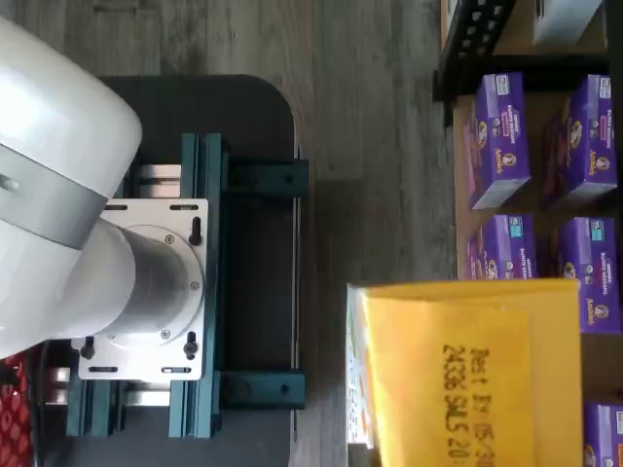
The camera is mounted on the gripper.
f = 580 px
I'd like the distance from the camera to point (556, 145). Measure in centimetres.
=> Approximately 84.6 centimetres.
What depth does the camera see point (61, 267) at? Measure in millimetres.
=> Approximately 346 millimetres.
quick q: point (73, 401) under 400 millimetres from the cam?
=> Nope.
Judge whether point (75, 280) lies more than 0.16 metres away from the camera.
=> Yep.
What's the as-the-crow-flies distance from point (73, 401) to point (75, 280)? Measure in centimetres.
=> Approximately 29.9 centimetres.
